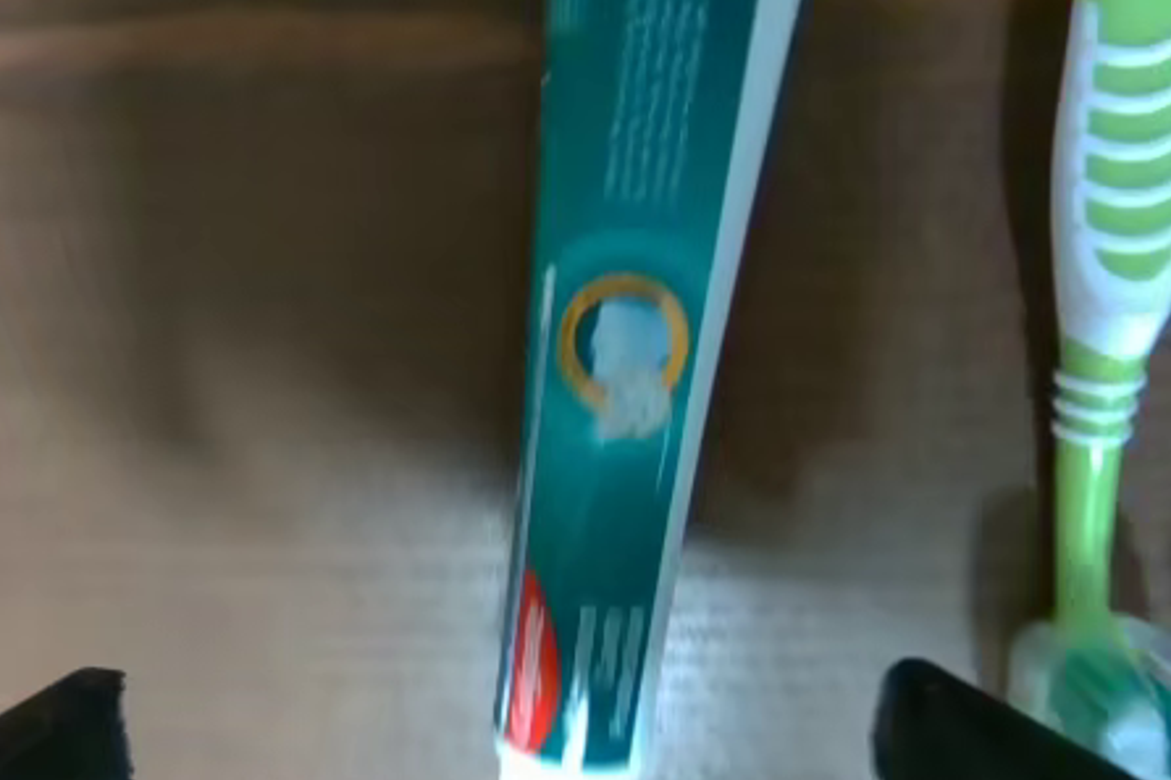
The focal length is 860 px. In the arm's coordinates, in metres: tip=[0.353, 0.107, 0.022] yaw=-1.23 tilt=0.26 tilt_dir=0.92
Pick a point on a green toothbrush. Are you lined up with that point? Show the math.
Green toothbrush: pixel (1122, 185)
Spot straight below the gripper: (489, 657)
Error right in the image ~ 0.068 m
Error up in the image ~ 0.058 m
Image right, in the arm's axes = (cos(yaw), sin(yaw)) = (cos(-1.23), sin(-1.23)) = (0.334, -0.942)
Image up, in the arm's axes = (-sin(yaw), cos(yaw)) = (0.942, 0.334)
Move = error right * image right + error up * image up = 0.068 * (0.334, -0.942) + 0.058 * (0.942, 0.334) = (0.077, -0.045) m
Target = tip + move = (0.353, 0.107) + (0.077, -0.045) = (0.430, 0.062) m
Length of the move = sqrt(0.077**2 + (-0.045)**2) = 0.089 m
Lined up (within 0.02 m)? 0.089 >= 0.02, so no
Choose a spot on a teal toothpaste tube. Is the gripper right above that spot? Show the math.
Teal toothpaste tube: pixel (673, 3)
Spot straight below the gripper: (489, 657)
Error right in the image ~ 0.018 m
Error up in the image ~ 0.074 m
Image right, in the arm's axes = (cos(yaw), sin(yaw)) = (cos(-1.23), sin(-1.23)) = (0.334, -0.942)
Image up, in the arm's axes = (-sin(yaw), cos(yaw)) = (0.942, 0.334)
Move = error right * image right + error up * image up = 0.018 * (0.334, -0.942) + 0.074 * (0.942, 0.334) = (0.076, 0.008) m
Target = tip + move = (0.353, 0.107) + (0.076, 0.008) = (0.429, 0.115) m
Length of the move = sqrt(0.076**2 + 0.008**2) = 0.076 m
Lined up (within 0.02 m)? 0.076 >= 0.02, so no
